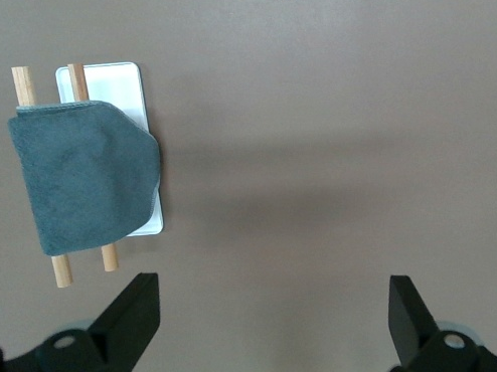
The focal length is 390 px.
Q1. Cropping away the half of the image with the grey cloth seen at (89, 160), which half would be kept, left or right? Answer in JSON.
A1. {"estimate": "right"}

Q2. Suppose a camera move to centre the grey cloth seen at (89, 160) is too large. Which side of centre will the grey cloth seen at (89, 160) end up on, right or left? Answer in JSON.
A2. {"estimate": "right"}

